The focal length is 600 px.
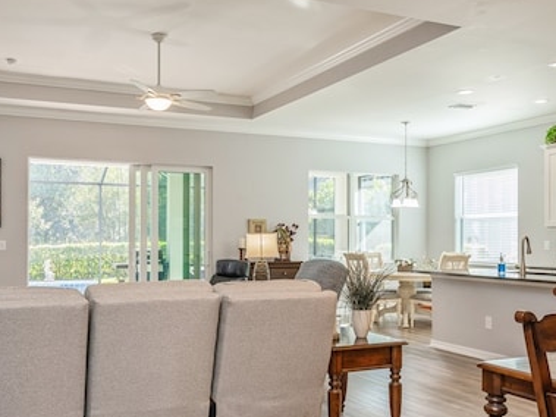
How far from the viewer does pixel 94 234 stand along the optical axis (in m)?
8.29

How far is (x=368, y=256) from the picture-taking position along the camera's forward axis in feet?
28.1

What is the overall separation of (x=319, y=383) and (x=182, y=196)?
5240mm

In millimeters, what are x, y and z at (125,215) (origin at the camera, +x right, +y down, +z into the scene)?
(-2032, 90, 7817)

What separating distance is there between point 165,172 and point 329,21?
3.66m

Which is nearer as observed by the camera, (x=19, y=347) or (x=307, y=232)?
(x=19, y=347)

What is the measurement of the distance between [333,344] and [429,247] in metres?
6.73

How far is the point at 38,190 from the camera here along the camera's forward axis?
8183 mm

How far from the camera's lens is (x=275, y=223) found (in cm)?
864

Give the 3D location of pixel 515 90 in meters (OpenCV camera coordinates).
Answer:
(2.46, -1.22, 6.42)

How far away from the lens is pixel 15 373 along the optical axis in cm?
245

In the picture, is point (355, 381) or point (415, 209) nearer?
point (355, 381)

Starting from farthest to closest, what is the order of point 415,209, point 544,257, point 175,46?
point 415,209 > point 544,257 > point 175,46

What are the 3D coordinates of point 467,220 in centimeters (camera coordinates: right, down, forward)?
(287, 20, 926)

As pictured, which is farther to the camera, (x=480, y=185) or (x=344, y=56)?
(x=480, y=185)

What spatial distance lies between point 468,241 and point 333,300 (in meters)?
6.55

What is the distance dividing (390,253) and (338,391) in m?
6.52

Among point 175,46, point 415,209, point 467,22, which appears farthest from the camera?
point 415,209

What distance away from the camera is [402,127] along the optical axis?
8.60m

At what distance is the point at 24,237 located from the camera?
7066mm

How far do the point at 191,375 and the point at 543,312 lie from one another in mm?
3919

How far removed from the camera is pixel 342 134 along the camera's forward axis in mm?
9153

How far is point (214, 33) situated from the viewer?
5.33 m
